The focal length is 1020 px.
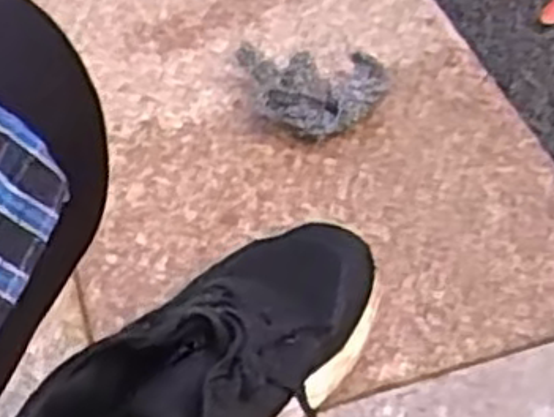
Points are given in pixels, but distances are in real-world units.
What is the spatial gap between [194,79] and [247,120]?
0.064 meters

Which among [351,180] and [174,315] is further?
[351,180]

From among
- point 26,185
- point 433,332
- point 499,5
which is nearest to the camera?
point 26,185

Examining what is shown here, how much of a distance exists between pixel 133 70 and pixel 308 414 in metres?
0.330

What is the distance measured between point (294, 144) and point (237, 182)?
0.049 metres

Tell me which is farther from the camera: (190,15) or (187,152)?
(190,15)

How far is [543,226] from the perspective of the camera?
0.632m

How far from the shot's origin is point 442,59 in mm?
738

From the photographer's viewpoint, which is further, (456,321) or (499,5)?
(499,5)

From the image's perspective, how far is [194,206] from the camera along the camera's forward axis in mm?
657

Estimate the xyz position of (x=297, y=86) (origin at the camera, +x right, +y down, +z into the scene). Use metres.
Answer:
(0.013, -0.081, 0.671)

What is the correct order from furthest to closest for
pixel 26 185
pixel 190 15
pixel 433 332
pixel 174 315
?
pixel 190 15 → pixel 433 332 → pixel 174 315 → pixel 26 185

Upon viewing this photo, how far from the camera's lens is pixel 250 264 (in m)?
0.567

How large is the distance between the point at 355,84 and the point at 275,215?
4.32 inches

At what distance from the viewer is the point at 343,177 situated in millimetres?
667

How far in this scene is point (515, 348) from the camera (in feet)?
1.892

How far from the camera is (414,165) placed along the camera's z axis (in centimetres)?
67.4

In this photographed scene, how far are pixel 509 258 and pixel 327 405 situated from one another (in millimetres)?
149

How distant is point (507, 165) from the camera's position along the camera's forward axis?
66.8 cm

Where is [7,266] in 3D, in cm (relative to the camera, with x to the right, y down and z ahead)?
(-7.2, 1.5, 26.8)

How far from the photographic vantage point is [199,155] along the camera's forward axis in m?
0.688

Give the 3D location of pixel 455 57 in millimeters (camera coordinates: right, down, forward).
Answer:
(128, -109, 739)

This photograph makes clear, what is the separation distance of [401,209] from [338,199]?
0.132 feet
